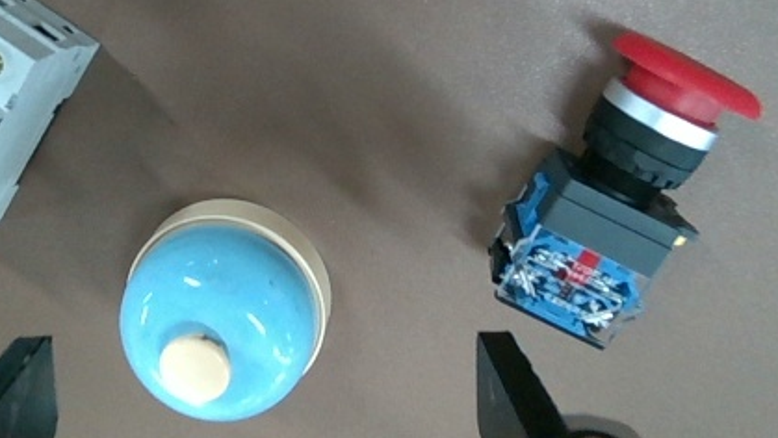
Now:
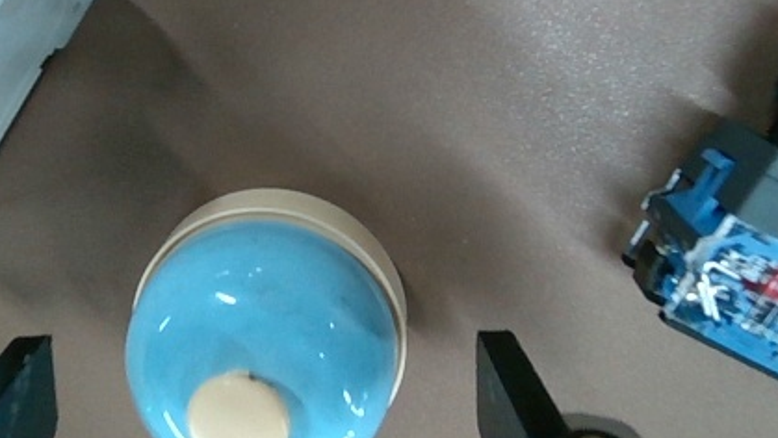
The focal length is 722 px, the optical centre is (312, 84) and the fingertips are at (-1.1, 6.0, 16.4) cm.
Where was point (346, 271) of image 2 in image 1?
[277, 262]
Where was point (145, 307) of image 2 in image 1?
[134, 286]
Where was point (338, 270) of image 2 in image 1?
[272, 261]
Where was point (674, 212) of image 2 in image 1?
[517, 217]
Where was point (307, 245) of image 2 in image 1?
[249, 243]
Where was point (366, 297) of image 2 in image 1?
[292, 280]
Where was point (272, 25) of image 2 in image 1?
[222, 78]
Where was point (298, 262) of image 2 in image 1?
[242, 256]
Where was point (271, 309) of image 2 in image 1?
[223, 290]
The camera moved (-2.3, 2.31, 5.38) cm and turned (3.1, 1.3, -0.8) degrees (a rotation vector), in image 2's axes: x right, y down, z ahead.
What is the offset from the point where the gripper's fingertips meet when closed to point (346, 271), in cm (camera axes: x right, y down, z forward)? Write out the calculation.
Same point in image 1: (277, 262)
Lens distortion: small
With the camera's turn undone = (277, 262) rotated by (-3.1, -1.3, 0.8) degrees = (257, 304)
Disparity in x = 257 - 346 = -89 px
Pixels from centre = 257 - 312 = -55 px
Depth = (focal length * move right - pixels from centre * move ahead) / disparity = (722 * (-2.3) - (-55) * 5.38) / (-89) = (-1660.6 - (-295.9)) / (-89) = -1364.7 / (-89) = 15.3 cm
Right of the camera = (x - centre x) * depth / focal length = (346 - 312) * 15.3 / 722 = 0.7 cm
Down from the camera = (y - centre y) * depth / focal length = (271 - 84) * 15.3 / 722 = 4.0 cm
From the fingertips = (right, down, depth) - fingertips = (0.7, 4.0, 15.3) - (-1.1, 6.0, 16.4) = (1.8, -2.0, -1.1) cm
If I closed now, would that point be between the fingertips? no
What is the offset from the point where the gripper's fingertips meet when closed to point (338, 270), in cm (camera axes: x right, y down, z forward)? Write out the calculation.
Same point in image 1: (272, 261)
Lens distortion: small
With the camera's turn undone = (272, 261) rotated by (-3.1, -1.3, 0.8) degrees = (252, 303)
Disparity in x = 252 - 338 = -86 px
Pixels from centre = 252 - 312 = -60 px
Depth = (focal length * move right - pixels from centre * move ahead) / disparity = (722 * (-2.3) - (-60) * 5.38) / (-86) = (-1660.6 - (-322.8)) / (-86) = -1337.8 / (-86) = 15.6 cm
Right of the camera = (x - centre x) * depth / focal length = (338 - 312) * 15.6 / 722 = 0.6 cm
Down from the camera = (y - centre y) * depth / focal length = (270 - 84) * 15.6 / 722 = 4.0 cm
From the fingertips = (right, down, depth) - fingertips = (0.6, 4.0, 15.6) - (-1.1, 6.0, 16.4) = (1.7, -2.0, -0.8) cm
If I closed now, would that point be between the fingertips? no
